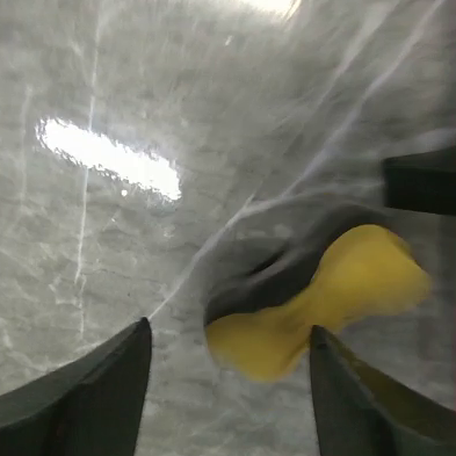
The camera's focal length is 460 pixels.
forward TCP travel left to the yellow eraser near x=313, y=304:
10 millimetres
